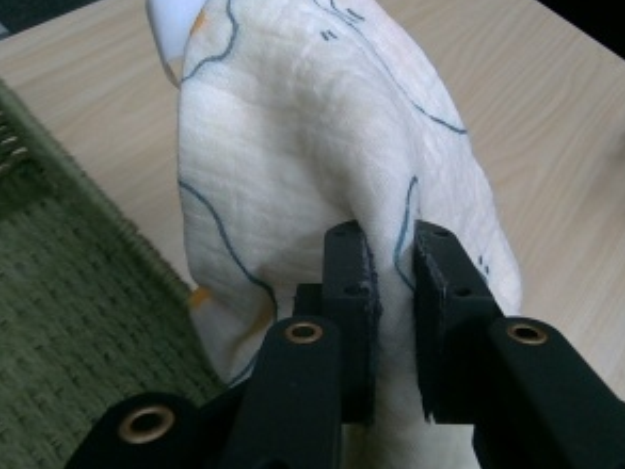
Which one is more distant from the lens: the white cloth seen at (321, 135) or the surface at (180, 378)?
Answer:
I think the surface at (180, 378).
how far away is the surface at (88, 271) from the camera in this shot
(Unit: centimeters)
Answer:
Maybe 28.6 centimeters.
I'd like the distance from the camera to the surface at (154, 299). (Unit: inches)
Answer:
Around 11.1 inches.
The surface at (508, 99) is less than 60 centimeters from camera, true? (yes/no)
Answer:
yes
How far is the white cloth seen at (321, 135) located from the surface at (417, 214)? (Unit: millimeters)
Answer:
Best guess: 27 millimeters.
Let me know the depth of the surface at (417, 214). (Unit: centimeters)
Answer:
It's 9.9 centimeters away.
